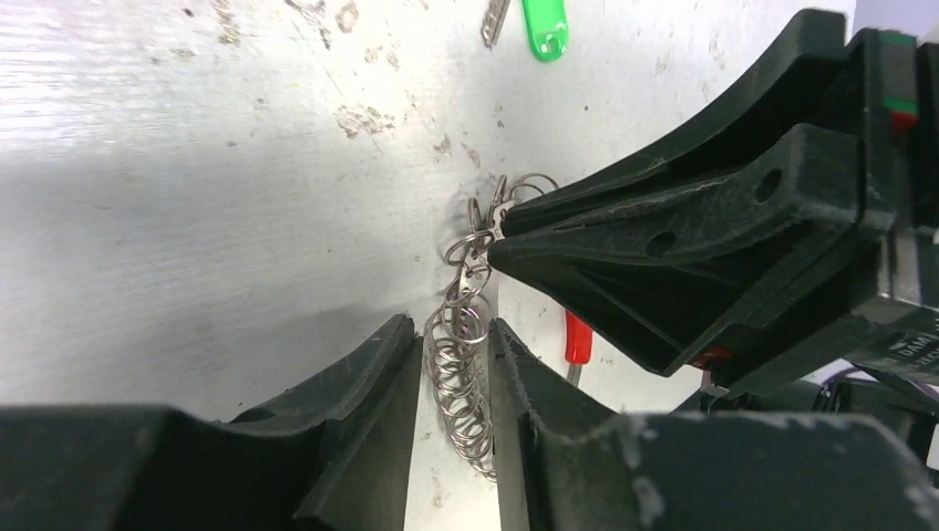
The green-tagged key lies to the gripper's right.
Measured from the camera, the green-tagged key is 212 mm away.
